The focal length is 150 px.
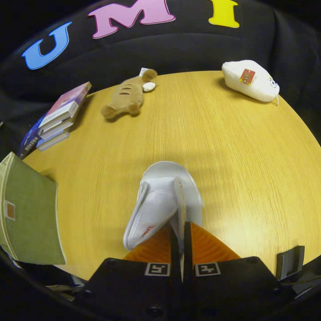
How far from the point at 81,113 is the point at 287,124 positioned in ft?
2.304

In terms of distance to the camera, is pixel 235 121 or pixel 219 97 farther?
pixel 219 97

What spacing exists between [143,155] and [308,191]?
14.53 inches

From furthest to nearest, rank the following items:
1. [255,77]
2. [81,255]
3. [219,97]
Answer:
[219,97]
[255,77]
[81,255]

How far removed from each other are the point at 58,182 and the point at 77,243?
201 mm

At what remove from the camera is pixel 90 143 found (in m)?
0.390

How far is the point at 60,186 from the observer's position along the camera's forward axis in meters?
0.342

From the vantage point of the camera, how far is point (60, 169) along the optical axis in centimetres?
37.5

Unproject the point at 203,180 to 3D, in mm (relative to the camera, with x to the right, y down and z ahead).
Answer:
(78, 40, 258)

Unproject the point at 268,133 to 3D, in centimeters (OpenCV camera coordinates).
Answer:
(24.8, -7.6, 27.5)

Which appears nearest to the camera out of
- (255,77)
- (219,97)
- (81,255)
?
(81,255)

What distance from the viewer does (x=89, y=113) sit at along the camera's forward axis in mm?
487

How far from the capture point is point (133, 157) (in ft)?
1.064

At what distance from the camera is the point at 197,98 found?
0.394 meters

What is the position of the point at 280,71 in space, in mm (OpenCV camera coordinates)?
(506, -484, 373)

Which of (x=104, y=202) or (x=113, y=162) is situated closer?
(x=104, y=202)

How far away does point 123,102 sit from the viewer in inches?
15.13

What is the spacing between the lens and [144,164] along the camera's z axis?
307mm

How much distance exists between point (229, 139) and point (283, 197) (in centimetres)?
17.9

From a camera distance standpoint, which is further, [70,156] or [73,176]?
[70,156]

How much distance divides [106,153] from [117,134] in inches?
2.66

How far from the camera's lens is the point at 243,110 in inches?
13.06

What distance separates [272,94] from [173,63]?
0.465 m
